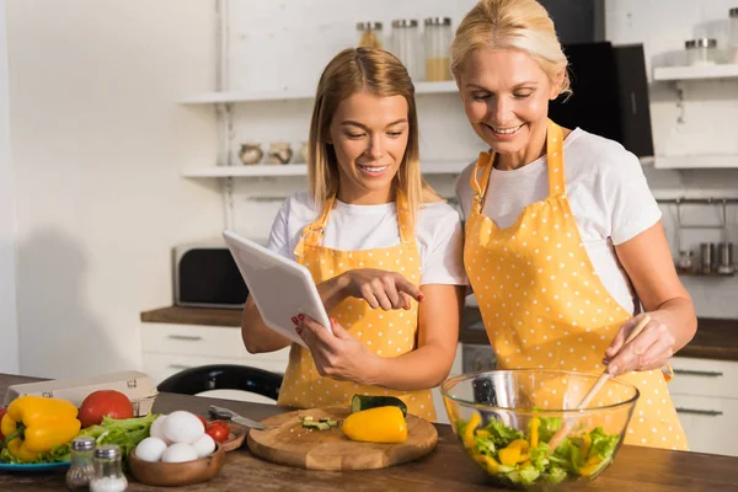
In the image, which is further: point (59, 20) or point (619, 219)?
point (59, 20)

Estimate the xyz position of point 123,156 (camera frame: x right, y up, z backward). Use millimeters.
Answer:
(-991, 360, -3699)

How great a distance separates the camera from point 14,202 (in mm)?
3266

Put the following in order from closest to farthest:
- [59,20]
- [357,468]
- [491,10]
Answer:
[357,468]
[491,10]
[59,20]

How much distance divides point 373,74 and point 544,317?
0.59 m

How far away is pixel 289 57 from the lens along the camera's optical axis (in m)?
4.18

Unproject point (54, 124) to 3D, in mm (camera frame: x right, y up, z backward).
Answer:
(-1150, 443, -3354)

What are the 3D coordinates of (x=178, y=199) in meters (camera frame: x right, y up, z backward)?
(-0.85, 0.21, -4.09)

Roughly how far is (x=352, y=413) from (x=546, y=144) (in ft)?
2.12

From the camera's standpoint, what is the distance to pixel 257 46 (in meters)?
4.24

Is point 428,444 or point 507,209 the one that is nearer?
point 428,444

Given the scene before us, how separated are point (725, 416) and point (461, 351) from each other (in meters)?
0.89

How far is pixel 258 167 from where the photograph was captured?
3973 millimetres

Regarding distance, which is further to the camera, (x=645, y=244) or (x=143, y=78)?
(x=143, y=78)

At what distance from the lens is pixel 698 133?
3.47m

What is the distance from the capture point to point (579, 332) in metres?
1.71

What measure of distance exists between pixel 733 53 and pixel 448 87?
1.03 meters

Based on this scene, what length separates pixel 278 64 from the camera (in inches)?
166

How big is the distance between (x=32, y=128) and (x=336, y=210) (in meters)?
1.73

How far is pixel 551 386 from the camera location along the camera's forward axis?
1.47 m

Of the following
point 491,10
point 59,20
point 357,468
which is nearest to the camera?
point 357,468

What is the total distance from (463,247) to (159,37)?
7.93 ft

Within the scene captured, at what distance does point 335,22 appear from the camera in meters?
4.07
